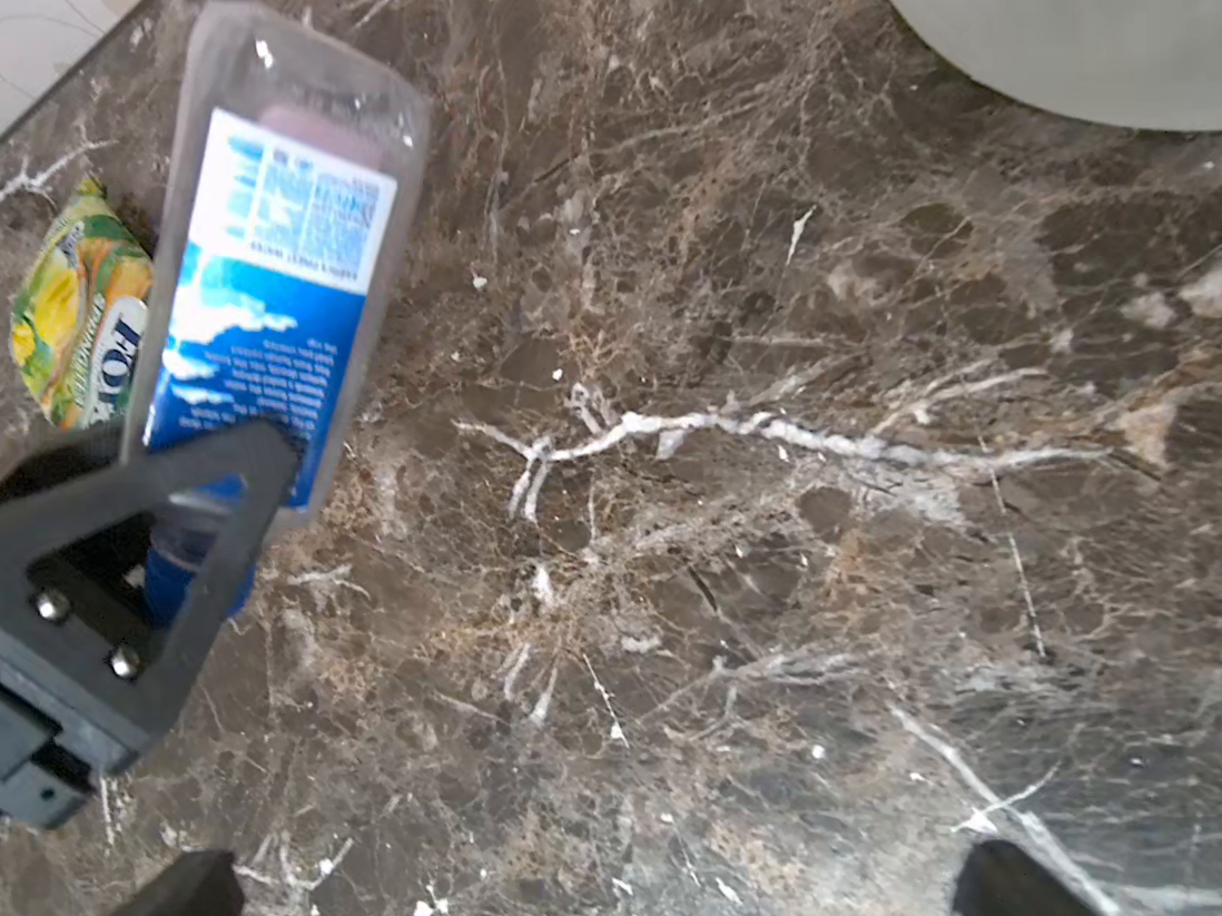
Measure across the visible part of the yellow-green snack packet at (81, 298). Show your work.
Actual span: about 13.0 cm
Edge pixels: (51, 419), (106, 202)
Span in the image = sqrt((106 - 51)^2 + (419 - 202)^2) = 224 px
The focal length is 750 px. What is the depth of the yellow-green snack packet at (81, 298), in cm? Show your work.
Depth = focal length * actual span / span in the image = 750 * 13.0 / 224 = 43.5 cm
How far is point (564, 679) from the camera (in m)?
0.286
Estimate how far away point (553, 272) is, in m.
0.294
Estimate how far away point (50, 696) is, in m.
0.177
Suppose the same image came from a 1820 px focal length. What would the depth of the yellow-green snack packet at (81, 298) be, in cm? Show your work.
Depth = focal length * actual span / span in the image = 1820 * 13.0 / 224 = 105.6 cm
